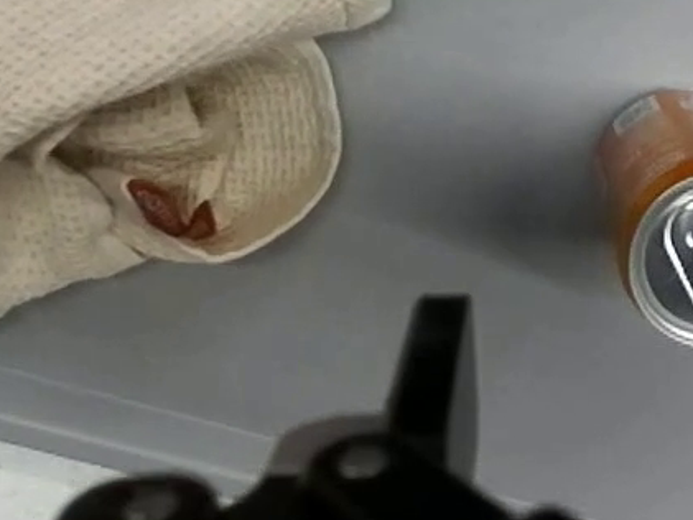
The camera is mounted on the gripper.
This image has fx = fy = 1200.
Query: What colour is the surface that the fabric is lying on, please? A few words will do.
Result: It is grey.
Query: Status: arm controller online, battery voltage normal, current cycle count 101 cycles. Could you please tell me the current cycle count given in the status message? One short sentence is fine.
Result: The current cycle count is 101 cycles.
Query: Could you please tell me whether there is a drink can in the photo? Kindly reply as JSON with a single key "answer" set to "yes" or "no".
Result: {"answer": "yes"}
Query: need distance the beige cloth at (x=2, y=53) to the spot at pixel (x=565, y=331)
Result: 0.219 m
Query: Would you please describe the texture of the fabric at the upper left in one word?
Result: Waffled
